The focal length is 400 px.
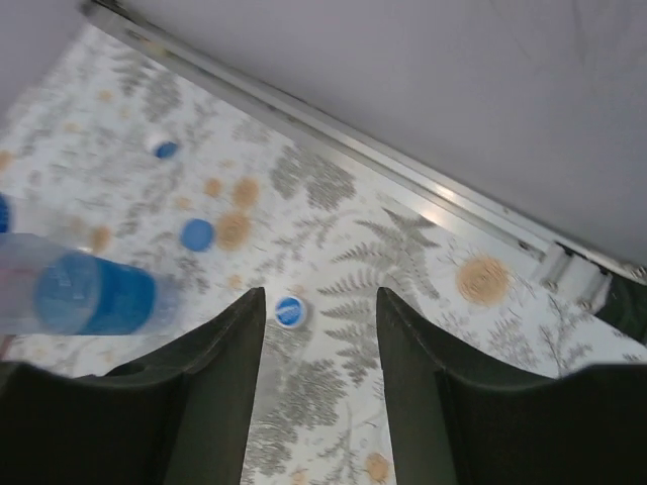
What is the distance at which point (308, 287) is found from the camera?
0.364 m

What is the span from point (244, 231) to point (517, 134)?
252 millimetres

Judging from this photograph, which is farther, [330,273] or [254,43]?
[254,43]

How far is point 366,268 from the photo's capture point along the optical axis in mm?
355

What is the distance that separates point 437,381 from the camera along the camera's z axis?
0.069 metres

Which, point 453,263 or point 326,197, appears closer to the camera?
point 453,263

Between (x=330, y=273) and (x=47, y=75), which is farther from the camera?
(x=47, y=75)

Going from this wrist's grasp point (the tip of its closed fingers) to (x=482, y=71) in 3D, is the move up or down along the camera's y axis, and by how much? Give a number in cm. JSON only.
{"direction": "up", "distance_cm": 12.6}

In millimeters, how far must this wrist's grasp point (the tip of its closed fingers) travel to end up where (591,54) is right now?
175

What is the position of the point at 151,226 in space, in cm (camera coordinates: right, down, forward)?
(-18.4, -2.1, 42.1)

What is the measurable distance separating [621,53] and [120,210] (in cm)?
44.4

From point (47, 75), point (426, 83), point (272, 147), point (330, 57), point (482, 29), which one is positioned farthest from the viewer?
point (47, 75)

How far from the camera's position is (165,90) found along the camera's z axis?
0.460 m

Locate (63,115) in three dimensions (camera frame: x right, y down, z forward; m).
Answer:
(-0.326, -0.164, 0.492)

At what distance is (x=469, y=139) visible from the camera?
0.311 m

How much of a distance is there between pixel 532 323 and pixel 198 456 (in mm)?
307

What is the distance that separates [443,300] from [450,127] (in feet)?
0.462

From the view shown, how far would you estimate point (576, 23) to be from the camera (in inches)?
7.08

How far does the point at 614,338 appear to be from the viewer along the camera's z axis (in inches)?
11.71

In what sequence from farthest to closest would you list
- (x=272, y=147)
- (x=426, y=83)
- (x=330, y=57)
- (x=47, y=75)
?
(x=47, y=75), (x=272, y=147), (x=330, y=57), (x=426, y=83)

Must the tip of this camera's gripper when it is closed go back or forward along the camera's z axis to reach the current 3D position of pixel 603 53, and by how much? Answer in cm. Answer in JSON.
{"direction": "forward", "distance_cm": 3.5}

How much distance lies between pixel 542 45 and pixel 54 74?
57.4 cm

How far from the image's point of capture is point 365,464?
1.045 ft

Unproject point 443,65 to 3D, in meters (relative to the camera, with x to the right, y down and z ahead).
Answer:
(0.077, -0.118, 0.256)

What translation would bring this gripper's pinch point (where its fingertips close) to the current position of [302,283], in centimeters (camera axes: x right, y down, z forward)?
(-1.8, 1.4, 21.7)

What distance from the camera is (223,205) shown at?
40.5 centimetres

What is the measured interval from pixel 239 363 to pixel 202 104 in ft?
1.328
